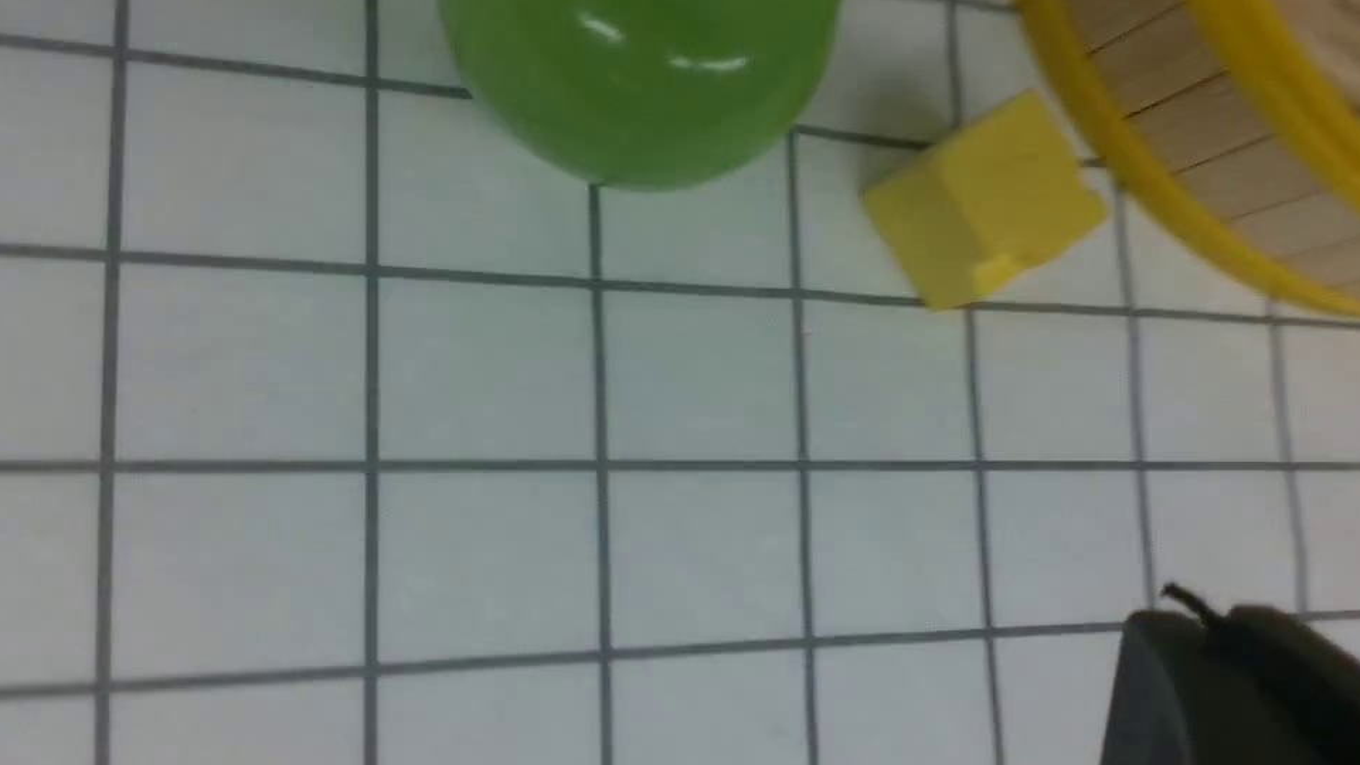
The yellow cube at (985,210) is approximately 4.6 cm in width.
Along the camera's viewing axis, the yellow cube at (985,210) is 28.3 cm out.
